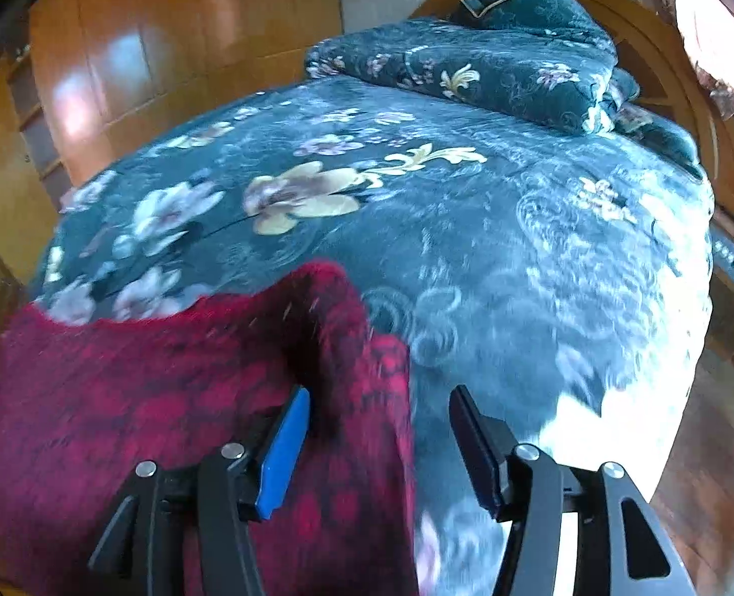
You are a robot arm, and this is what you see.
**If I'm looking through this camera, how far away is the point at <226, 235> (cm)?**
Looks like 33.2 cm.

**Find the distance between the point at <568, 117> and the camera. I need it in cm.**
It's roughly 48.0 cm from the lens.

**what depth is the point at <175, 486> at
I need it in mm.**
60 mm.

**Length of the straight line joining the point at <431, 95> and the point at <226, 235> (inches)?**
Straight line: 29.3 in.

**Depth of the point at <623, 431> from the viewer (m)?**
It's about 0.147 m away.

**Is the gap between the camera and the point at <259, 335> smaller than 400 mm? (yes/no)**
yes

